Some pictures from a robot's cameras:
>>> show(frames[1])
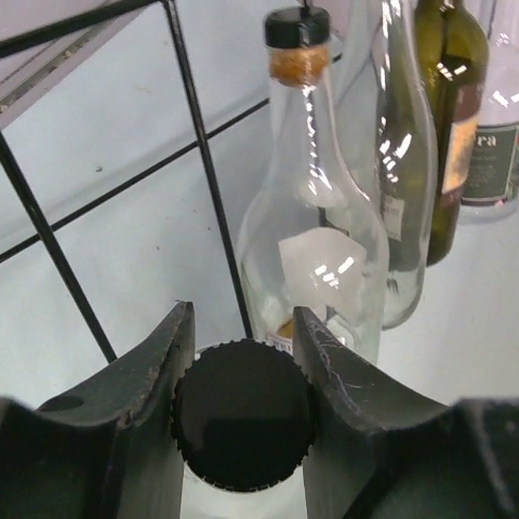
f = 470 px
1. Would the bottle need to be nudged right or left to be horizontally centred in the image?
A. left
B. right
A
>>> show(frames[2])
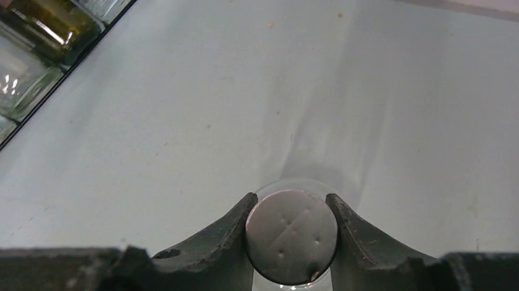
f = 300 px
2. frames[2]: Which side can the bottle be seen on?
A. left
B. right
A
